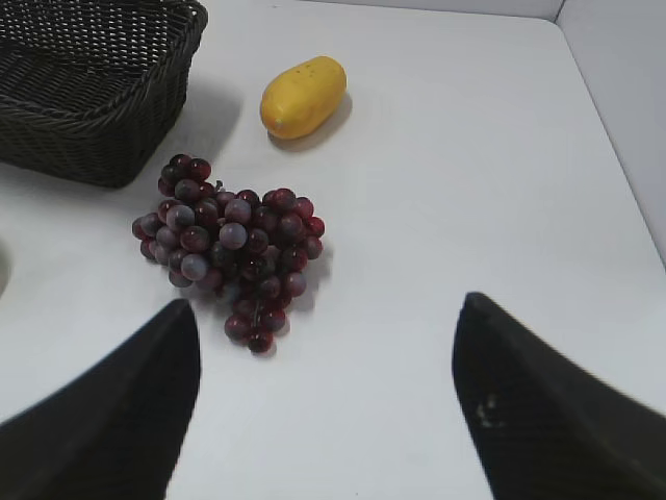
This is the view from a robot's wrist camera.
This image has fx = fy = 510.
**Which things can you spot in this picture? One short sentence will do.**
I can see a bunch of dark grapes, a yellow oval fruit, part of a black woven basket and two dark gripper fingers.

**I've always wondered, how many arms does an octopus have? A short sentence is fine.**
An octopus has eight arms.

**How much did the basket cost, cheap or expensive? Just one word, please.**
Unknown

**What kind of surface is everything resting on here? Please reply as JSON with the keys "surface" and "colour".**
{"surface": "smooth flat tabletop", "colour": "white"}

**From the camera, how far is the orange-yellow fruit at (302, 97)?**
47.4 centimeters

